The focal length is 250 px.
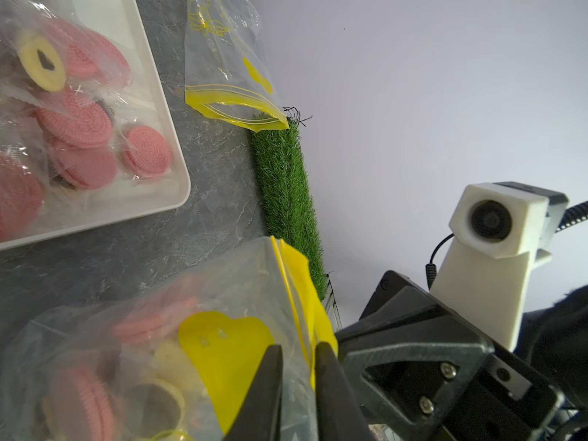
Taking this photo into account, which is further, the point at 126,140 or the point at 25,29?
the point at 126,140

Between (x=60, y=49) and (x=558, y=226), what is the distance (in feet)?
0.981

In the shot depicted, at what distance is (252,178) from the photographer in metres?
0.428

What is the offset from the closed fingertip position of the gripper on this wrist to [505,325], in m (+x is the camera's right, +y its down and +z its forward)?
(0.100, -0.003, 0.022)

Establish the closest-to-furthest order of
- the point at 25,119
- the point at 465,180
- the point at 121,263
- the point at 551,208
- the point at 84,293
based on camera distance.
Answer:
the point at 551,208 → the point at 25,119 → the point at 84,293 → the point at 121,263 → the point at 465,180

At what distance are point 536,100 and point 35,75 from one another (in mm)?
721

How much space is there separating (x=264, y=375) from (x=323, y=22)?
0.680 meters

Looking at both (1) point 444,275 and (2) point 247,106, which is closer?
(1) point 444,275

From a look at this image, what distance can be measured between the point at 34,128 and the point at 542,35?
738 mm

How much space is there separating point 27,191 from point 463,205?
23.8 centimetres

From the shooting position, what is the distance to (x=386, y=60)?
1.780 feet

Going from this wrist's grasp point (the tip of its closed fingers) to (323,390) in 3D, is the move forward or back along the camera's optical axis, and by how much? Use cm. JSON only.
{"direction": "back", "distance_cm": 2.4}

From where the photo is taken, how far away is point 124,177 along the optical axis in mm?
214

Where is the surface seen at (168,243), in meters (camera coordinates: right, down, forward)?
(-0.129, 0.022, 0.254)

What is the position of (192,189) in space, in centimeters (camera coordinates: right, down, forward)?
(-12.2, -3.5, 29.7)

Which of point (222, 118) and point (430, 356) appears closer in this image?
point (430, 356)

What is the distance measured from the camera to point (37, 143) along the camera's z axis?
5.68 inches

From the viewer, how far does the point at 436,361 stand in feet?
0.385

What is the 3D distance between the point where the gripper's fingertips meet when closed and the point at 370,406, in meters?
0.049

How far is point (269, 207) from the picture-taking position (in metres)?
0.427

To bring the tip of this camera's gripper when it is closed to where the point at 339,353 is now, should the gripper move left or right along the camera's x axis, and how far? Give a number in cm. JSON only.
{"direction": "right", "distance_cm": 1.8}

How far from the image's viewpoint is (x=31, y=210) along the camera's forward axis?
0.145 metres

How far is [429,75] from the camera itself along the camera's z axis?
1.720 ft

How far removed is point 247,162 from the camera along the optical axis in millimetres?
421

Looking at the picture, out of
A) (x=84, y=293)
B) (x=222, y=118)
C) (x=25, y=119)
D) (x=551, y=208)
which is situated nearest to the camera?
(x=551, y=208)

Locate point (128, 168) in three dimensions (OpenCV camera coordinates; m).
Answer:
(-0.146, -0.043, 0.217)

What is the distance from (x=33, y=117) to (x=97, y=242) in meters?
0.090
